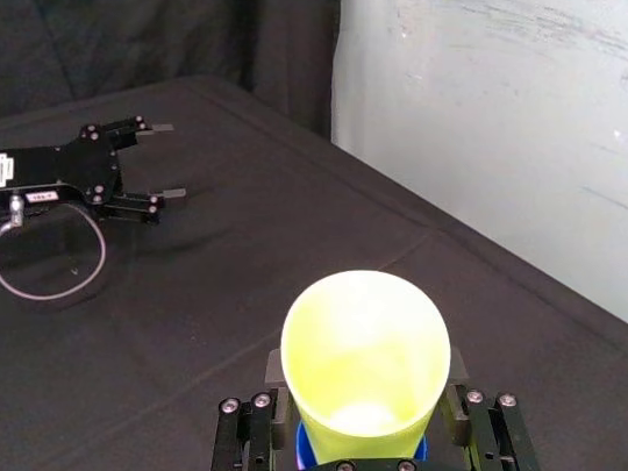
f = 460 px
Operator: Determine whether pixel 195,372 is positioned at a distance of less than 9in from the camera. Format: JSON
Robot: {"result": false}
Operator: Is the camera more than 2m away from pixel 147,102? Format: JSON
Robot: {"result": false}
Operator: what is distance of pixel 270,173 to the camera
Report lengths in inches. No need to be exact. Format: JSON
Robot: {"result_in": 23}
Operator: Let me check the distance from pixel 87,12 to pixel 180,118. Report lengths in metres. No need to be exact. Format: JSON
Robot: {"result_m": 0.21}
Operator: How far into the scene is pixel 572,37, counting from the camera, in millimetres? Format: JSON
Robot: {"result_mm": 577}
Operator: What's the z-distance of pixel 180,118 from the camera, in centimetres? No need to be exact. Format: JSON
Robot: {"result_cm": 71}
